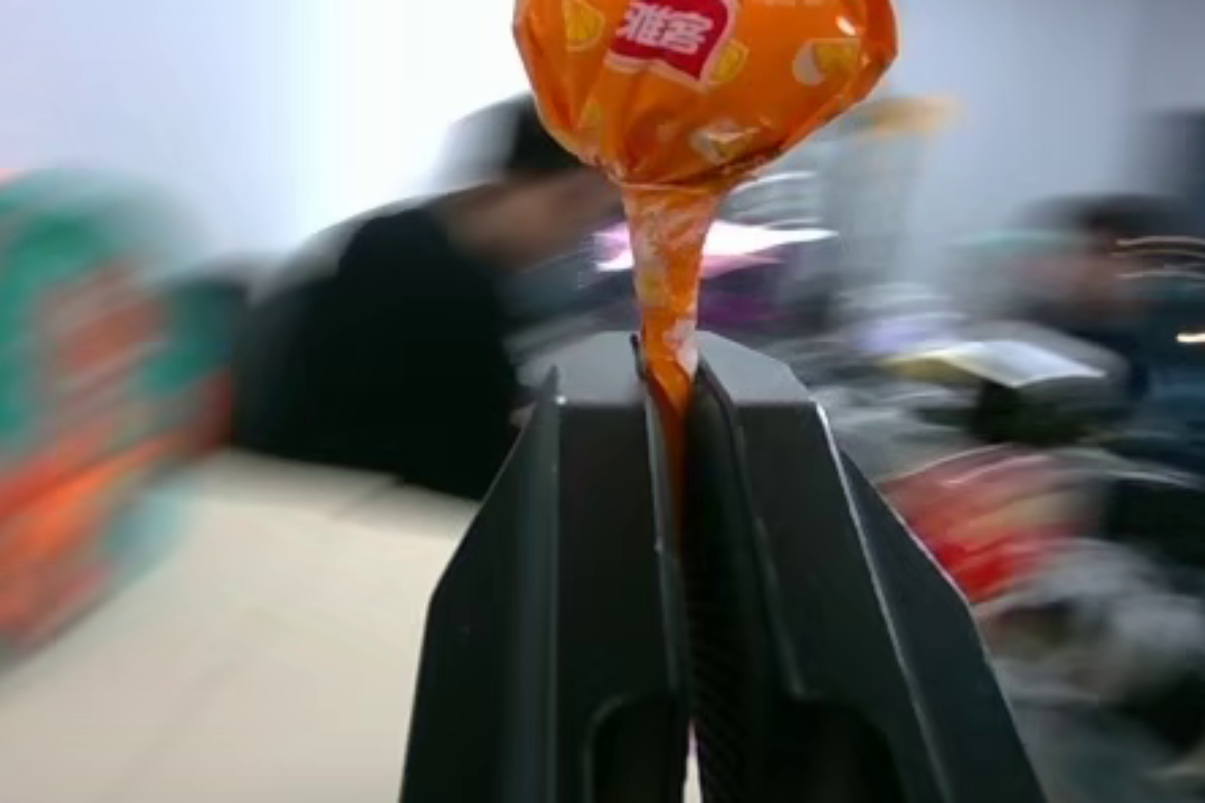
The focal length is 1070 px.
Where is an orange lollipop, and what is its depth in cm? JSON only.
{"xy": [701, 20], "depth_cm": 8.7}
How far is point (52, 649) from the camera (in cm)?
45.5
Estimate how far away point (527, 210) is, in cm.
93.2
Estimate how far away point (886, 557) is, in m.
0.067
